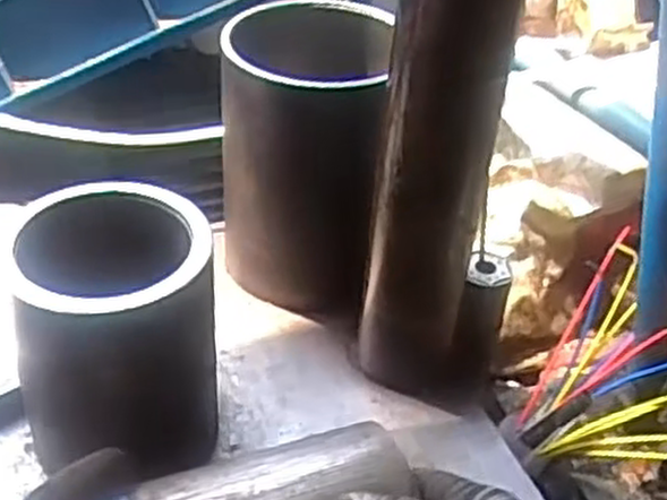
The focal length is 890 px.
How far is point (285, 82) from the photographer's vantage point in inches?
21.74

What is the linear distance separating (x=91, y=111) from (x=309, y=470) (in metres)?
0.493

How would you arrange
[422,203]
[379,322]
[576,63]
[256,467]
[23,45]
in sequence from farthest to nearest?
[576,63]
[23,45]
[379,322]
[422,203]
[256,467]

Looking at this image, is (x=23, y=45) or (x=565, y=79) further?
(x=565, y=79)

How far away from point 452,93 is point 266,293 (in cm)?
24.4

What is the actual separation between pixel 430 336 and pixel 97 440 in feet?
0.743

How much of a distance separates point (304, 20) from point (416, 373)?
28.1 centimetres

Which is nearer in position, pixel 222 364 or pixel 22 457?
pixel 22 457

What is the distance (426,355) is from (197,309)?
0.188 metres

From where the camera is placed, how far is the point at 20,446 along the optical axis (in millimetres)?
539

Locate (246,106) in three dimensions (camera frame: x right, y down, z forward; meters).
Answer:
(-0.056, -0.091, 0.570)

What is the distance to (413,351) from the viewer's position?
596mm

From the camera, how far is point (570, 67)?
893mm

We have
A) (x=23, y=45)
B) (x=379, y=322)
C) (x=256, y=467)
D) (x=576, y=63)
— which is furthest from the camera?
(x=576, y=63)

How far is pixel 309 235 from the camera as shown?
61.2 centimetres

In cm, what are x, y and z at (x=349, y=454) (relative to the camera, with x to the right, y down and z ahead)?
(0.8, 10.2, 44.0)

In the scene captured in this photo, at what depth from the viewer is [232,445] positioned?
0.551m

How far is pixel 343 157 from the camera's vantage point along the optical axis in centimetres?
58.0

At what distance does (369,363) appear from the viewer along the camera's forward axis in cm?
60.5

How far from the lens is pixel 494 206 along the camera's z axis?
2.602 ft

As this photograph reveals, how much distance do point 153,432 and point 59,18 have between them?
35.4 cm

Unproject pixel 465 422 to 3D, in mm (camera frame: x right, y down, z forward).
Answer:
(87, 113, 585)
